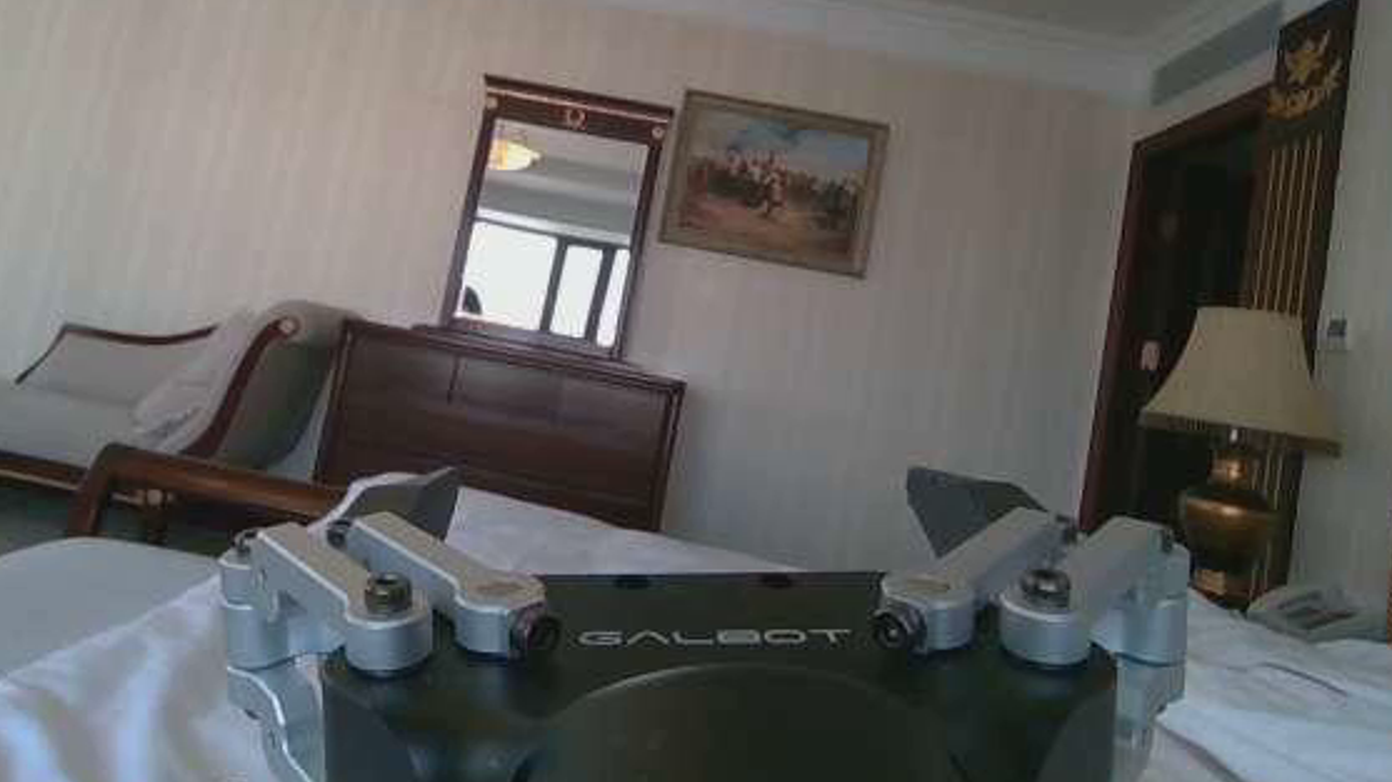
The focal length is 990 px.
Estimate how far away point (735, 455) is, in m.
3.661
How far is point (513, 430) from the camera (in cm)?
321.1
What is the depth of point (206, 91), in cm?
381.9
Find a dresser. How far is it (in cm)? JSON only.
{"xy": [563, 430], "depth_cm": 321.1}
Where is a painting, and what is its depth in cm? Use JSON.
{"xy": [773, 181], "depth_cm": 376.4}
